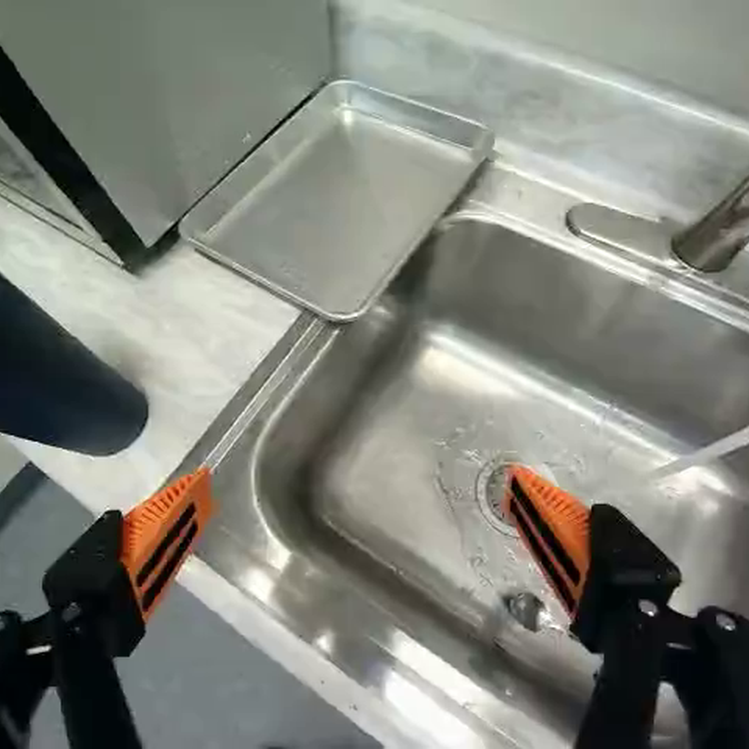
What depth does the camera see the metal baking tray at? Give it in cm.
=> Approximately 43.3 cm.
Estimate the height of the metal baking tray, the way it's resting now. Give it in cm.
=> Approximately 1.7 cm.
